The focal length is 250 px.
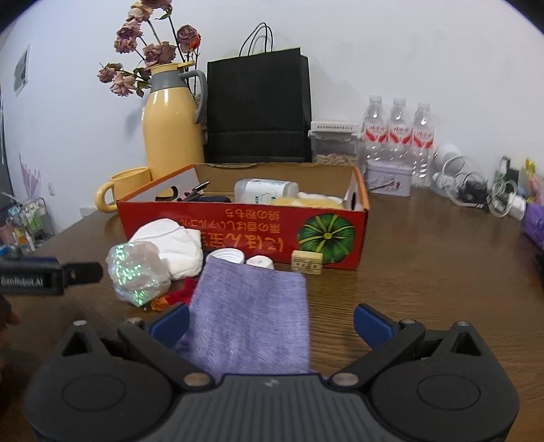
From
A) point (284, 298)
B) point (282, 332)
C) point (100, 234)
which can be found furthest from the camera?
point (100, 234)

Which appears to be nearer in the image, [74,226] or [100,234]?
[100,234]

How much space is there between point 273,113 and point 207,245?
0.388 metres

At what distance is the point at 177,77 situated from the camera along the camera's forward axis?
17.34 inches

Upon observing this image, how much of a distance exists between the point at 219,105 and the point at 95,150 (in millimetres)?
756

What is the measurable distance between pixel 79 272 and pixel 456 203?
672 millimetres

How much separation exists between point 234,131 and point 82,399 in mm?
630

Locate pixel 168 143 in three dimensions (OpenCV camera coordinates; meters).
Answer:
(-0.224, -0.219, 0.481)

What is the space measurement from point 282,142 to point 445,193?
0.427 meters

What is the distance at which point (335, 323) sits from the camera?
0.204 metres

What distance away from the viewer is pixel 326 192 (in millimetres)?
455

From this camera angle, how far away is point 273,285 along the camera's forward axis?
0.229 m

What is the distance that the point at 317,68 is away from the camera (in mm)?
533

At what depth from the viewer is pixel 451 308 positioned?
0.200 meters

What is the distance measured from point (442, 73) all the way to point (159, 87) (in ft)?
2.284

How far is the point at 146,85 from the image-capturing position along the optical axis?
0.526 m

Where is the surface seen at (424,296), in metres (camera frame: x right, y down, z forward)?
(0.155, 0.053, 0.220)

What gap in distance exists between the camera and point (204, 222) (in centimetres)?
28.2

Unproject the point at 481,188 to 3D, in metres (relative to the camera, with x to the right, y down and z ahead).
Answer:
(0.527, -0.143, 0.460)

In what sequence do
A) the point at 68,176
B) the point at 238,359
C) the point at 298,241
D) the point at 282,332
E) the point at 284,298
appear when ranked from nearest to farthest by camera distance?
the point at 238,359 → the point at 282,332 → the point at 284,298 → the point at 298,241 → the point at 68,176

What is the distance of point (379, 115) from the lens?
0.525 metres

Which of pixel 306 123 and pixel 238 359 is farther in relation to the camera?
pixel 306 123

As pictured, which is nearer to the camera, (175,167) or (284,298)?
(284,298)
